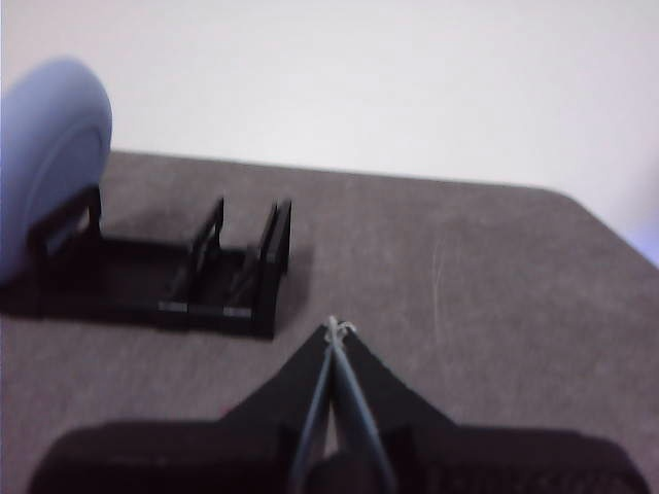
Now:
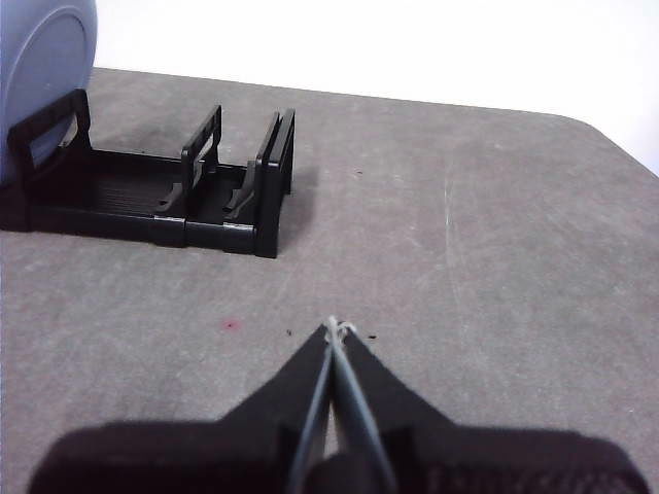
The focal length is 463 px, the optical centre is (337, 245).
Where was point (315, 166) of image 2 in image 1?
[311, 245]
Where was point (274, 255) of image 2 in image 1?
[271, 338]
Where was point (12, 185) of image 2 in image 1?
[28, 277]
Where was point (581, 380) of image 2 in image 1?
hidden
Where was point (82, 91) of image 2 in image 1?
[96, 187]
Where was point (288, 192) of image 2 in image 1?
[285, 273]
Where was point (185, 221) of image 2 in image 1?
[188, 306]
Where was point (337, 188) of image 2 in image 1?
[331, 267]
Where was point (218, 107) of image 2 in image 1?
[221, 201]
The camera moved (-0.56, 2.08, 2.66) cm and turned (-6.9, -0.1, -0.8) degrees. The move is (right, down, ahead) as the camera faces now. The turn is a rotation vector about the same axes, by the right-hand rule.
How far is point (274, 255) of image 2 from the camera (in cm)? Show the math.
Match in image 1: (271, 338)
Lens distortion: small
Without the rotation = (271, 338) rotated by (6.9, 0.1, 0.8) degrees = (272, 280)
Shift in y = 280 - 255 = 25 px
Pixels from centre = 280 - 245 = 35 px
Depth = (focal length * move down - pixels from centre * move ahead) / shift = (463 * 2.08 - 35 * 2.66) / 25 = (963.04 - 93.1) / 25 = 869.94 / 25 = 34.8 cm
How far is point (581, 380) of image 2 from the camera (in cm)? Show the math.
Match in image 1: hidden, so can't triangulate
Depth ~ 28.2 cm
